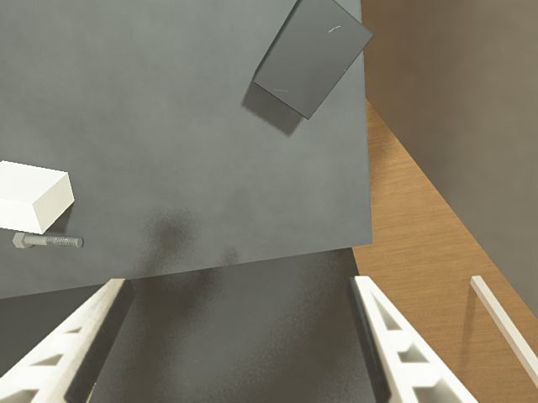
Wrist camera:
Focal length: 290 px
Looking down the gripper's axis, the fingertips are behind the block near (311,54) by 6.2 inches.
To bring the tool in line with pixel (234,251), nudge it left.
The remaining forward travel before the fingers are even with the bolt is 7.9 inches.
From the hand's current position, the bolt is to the left.
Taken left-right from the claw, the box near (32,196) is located 8.2 inches left.
